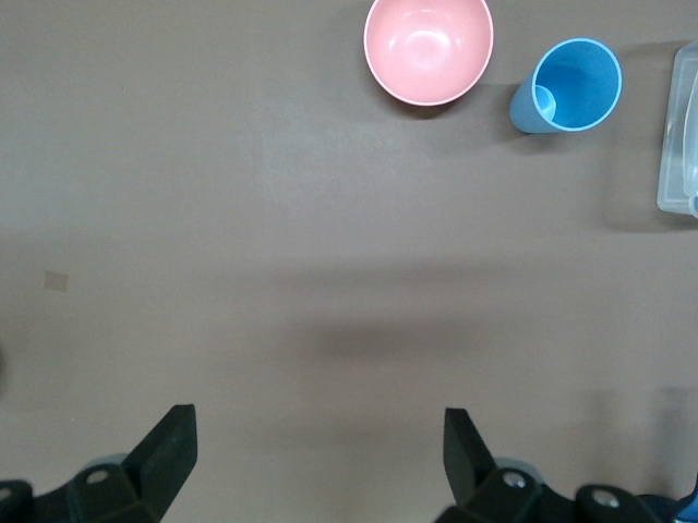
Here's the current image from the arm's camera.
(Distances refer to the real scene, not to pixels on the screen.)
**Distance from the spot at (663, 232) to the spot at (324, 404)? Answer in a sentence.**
The distance separating the spot at (324, 404) and the spot at (663, 232) is roughly 48.0 cm.

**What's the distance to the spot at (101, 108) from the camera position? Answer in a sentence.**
The camera sees the spot at (101, 108) at a depth of 51.1 cm.

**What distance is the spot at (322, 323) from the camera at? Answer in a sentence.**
Seen from the camera, the spot at (322, 323) lies at a depth of 54.5 cm.

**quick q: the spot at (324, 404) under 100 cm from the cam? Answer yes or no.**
yes

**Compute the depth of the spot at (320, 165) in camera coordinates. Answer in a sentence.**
In this image, the depth of the spot at (320, 165) is roughly 51.4 cm.

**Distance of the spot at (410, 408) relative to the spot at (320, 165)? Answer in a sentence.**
The 3D distance between the spot at (320, 165) and the spot at (410, 408) comes to 33.6 cm.

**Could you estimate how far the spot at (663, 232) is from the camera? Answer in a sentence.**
The range from the camera to the spot at (663, 232) is 51.5 cm.

